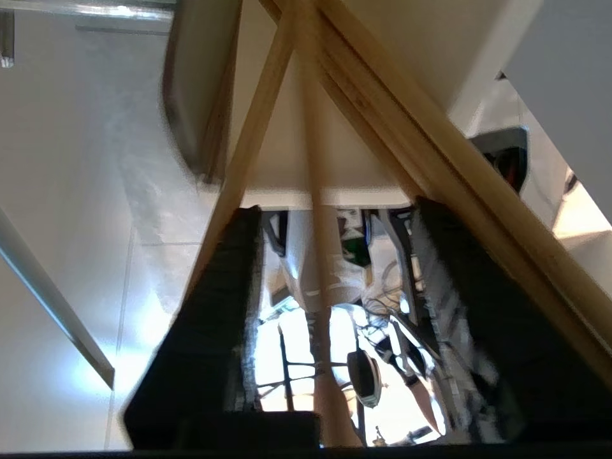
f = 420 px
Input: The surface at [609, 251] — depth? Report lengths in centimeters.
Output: 132.7
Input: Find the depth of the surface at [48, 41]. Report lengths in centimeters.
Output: 47.1
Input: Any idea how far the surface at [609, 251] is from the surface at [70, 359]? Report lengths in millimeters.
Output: 1504
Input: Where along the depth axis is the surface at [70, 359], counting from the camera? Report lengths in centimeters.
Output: 49.9
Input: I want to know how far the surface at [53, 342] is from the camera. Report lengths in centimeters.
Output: 45.6
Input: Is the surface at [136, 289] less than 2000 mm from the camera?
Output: yes
